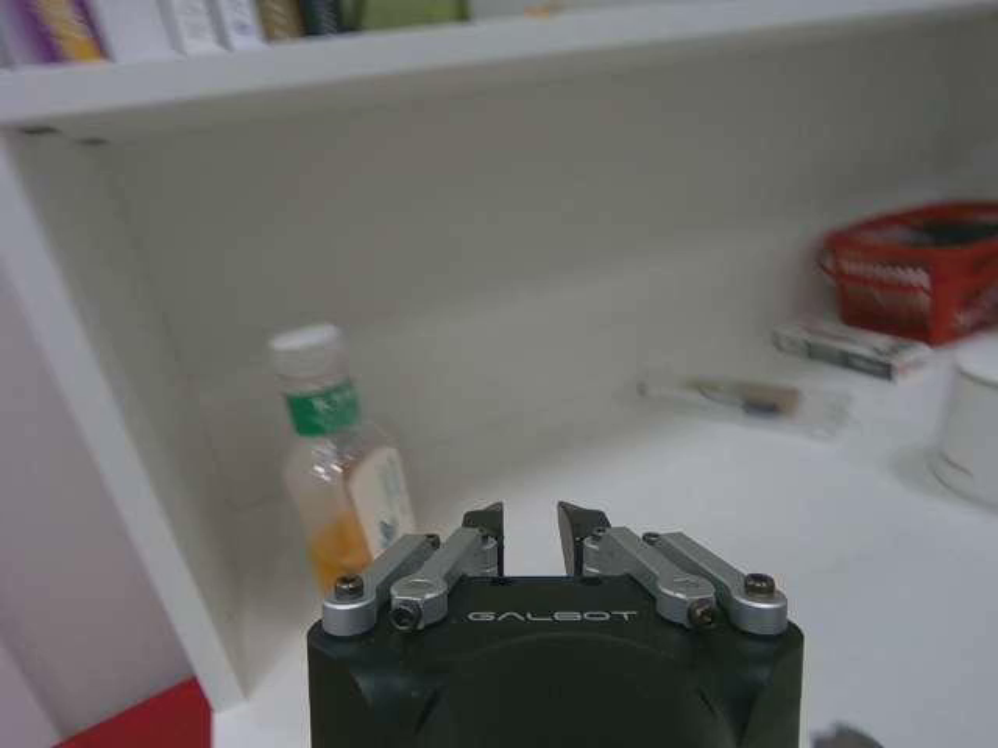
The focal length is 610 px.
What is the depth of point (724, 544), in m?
0.44
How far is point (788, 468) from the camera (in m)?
0.52
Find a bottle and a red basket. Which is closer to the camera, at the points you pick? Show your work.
Bottle: at (336, 454), depth: about 35.6 cm
Red basket: at (917, 268), depth: about 64.4 cm
Compare the depths: 35.6 < 64.4
Answer: bottle
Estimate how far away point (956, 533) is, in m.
0.42
